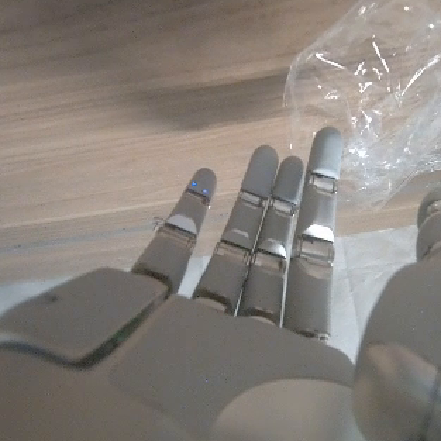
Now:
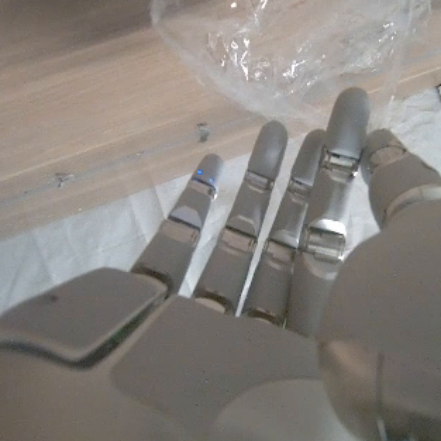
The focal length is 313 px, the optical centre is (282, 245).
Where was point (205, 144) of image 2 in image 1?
hidden
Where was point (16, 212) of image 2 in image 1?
[108, 247]
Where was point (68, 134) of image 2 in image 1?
[179, 180]
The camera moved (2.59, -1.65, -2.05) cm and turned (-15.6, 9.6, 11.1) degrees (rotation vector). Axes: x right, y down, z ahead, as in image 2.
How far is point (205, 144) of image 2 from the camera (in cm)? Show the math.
In image 1: hidden, so can't triangulate
Depth ≈ 44.8 cm
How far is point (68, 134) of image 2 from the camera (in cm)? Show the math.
In image 1: (179, 180)
Lens distortion: small, but non-square pixels can throw off triangulation
Depth ≈ 25.7 cm
